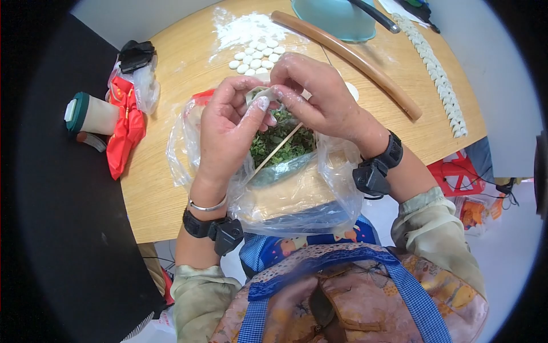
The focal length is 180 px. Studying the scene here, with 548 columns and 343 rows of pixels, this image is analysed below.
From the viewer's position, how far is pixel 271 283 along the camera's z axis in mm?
227

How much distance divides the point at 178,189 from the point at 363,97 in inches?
16.38

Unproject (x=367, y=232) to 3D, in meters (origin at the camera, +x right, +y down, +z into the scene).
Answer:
(0.213, 0.142, 0.386)

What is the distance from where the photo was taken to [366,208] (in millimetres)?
1021

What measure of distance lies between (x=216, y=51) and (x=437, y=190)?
53.1 centimetres

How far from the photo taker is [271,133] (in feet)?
0.91

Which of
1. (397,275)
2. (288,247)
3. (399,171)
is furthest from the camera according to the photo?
(288,247)

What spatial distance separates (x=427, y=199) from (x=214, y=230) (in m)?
0.34

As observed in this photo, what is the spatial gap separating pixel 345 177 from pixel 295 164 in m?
0.08

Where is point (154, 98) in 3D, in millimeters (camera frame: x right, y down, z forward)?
(-293, -178, 299)

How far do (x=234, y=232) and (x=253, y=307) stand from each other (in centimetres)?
10.8

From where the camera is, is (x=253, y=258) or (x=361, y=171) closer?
(x=361, y=171)

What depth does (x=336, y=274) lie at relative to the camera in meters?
0.20

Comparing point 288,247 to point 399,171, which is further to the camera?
point 288,247

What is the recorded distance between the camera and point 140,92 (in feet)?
0.85

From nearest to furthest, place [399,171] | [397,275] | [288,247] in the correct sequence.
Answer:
1. [397,275]
2. [399,171]
3. [288,247]

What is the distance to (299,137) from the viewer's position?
27.9 centimetres

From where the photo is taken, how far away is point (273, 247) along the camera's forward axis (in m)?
0.40

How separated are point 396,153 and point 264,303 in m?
0.27

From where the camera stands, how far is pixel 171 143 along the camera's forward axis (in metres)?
0.23

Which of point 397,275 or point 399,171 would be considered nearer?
point 397,275

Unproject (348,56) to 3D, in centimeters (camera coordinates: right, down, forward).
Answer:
(13.8, -24.6, 28.5)

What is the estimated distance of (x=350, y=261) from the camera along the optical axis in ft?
0.67
